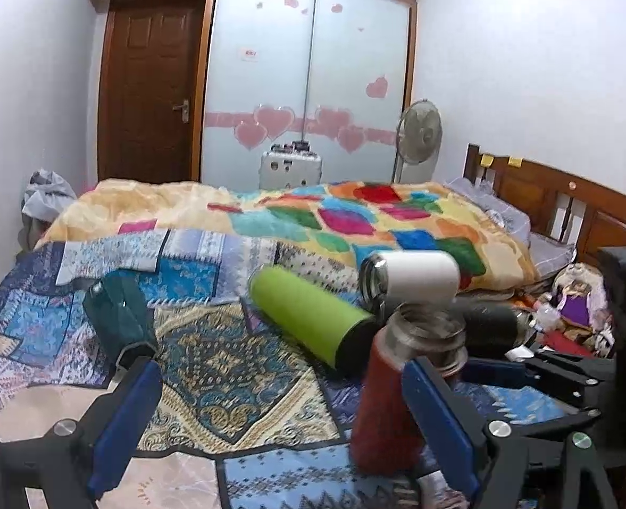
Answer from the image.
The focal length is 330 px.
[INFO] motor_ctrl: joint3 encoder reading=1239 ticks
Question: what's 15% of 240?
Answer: 36

Question: Are the camera and the red cup @ column 389, row 407 more than 400 mm apart? True or false?
Answer: false

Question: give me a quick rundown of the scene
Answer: It's a bedroom seen past two gripper fingers with blue pads. Several bottle-like containers sit on a patchwork-patterned cloth in front, with a bed under a bright multicoloured cover behind. At the back there's a brown door, sliding doors with heart decals and a standing fan.

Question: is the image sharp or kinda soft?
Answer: It's a bit soft and grainy, though the main objects are still easy to make out.

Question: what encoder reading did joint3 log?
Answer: 1239 ticks

Question: I'd like to know which is nearer the camera: the white cup @ column 410, row 277 or the dark teal cup @ column 120, row 314. Answer in a sentence.
Answer: The dark teal cup is closer.

Question: From this vantage point, how far off is the green bottle @ column 309, row 319? Answer in a sentence.
Answer: The depth is 325 mm.

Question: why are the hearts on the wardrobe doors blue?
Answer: They're not blue, the hearts on those sliding doors are pink.

